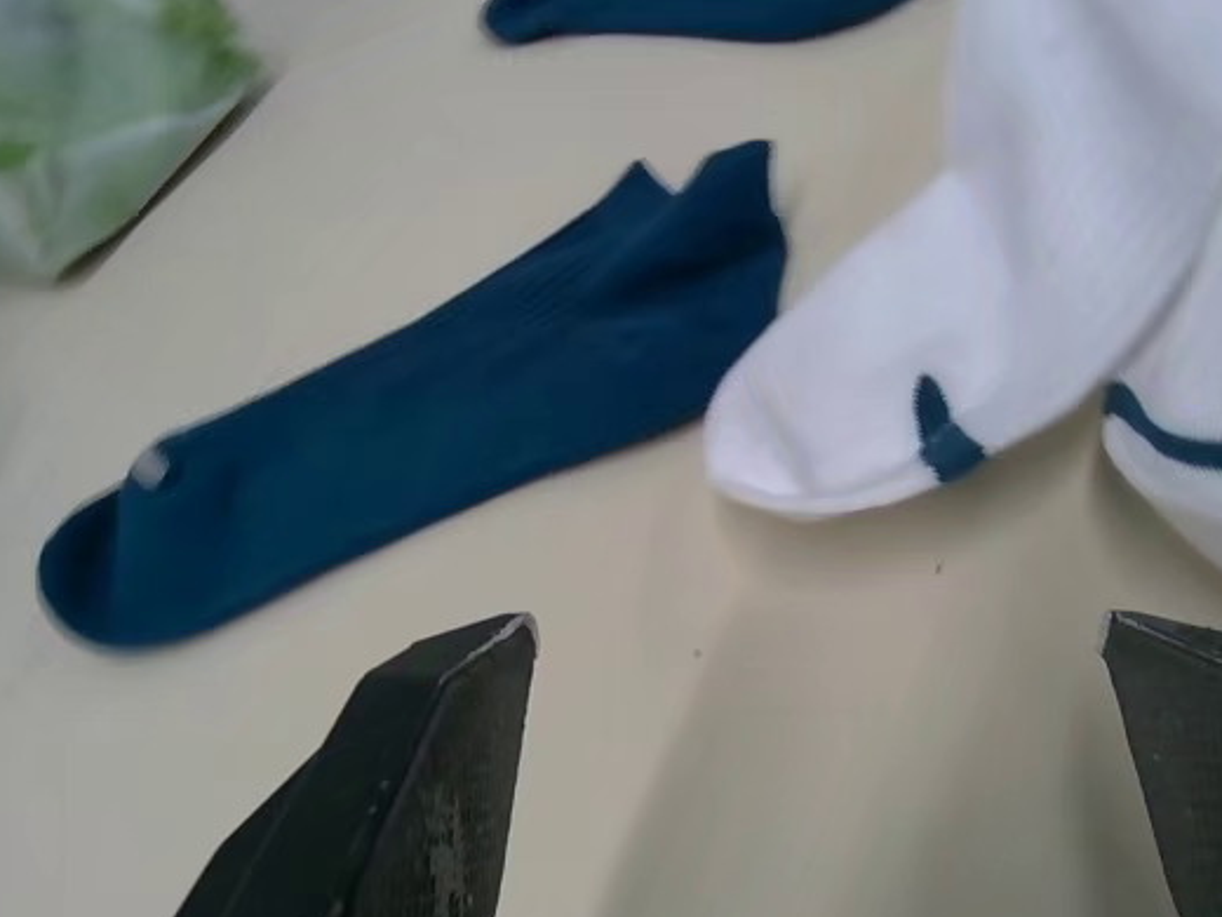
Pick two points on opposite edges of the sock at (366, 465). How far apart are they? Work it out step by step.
True span ≈ 19.5 cm
Edge pixels: (78, 632), (780, 226)
Span in the image = √((780 - 78)² + (632 - 226)²) = 811 px
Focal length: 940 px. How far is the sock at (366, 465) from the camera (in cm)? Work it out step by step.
Depth = focal length · true span / span in the image = 940 · 19.5 / 811 = 22.6 cm
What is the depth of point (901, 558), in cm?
16.0
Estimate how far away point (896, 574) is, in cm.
15.8
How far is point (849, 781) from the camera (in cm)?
14.2
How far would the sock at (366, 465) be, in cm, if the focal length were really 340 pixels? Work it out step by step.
Depth = focal length · true span / span in the image = 340 · 19.5 / 811 = 8.2 cm
